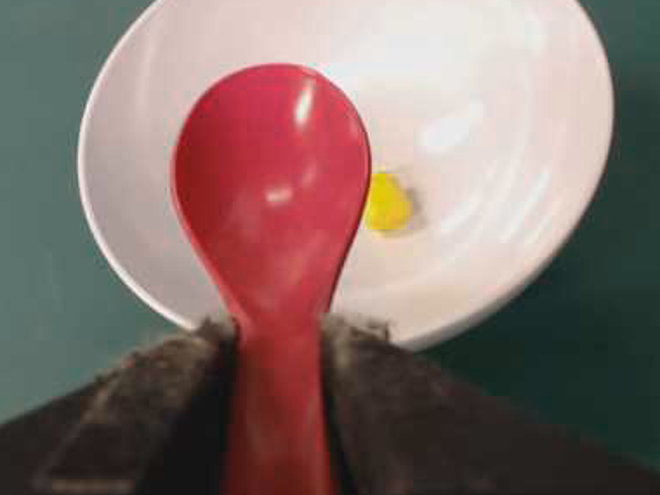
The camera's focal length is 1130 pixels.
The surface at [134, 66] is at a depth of 354 millimetres.
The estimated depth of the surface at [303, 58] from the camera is 385 millimetres.
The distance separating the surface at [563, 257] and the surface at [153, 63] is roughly 144 millimetres.
